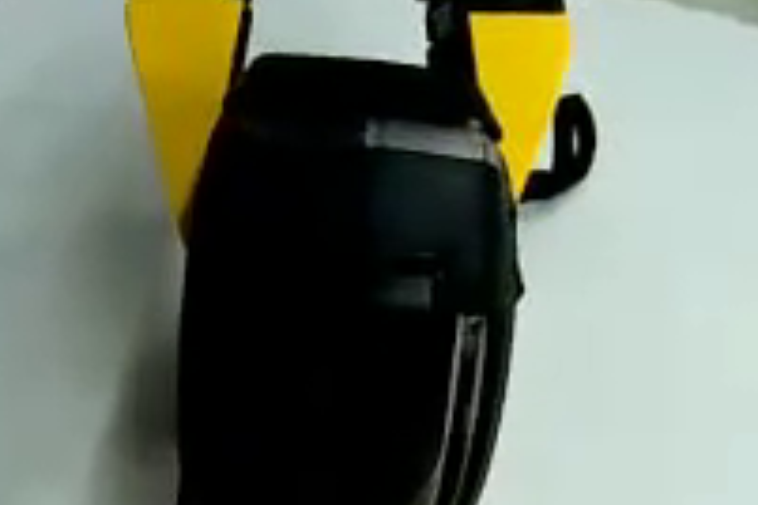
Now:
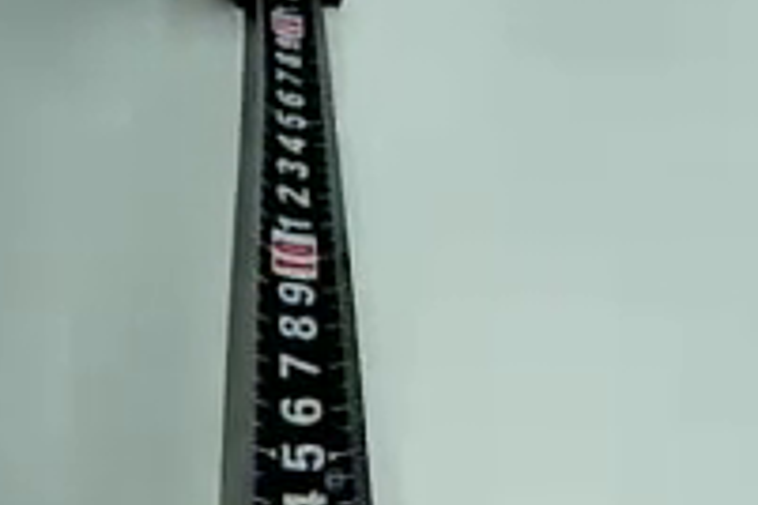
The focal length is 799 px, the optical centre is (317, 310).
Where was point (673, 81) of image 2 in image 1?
out of view
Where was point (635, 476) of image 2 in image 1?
out of view
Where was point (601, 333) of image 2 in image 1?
out of view
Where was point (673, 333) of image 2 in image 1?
out of view
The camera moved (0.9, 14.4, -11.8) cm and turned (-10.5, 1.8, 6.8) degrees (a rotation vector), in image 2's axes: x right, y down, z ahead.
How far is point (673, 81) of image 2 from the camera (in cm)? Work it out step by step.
In image 1: out of view, so can't triangulate
Depth by eye ≈ 23.8 cm
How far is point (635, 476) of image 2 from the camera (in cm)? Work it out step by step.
In image 1: out of view, so can't triangulate
Depth by eye ≈ 15.3 cm
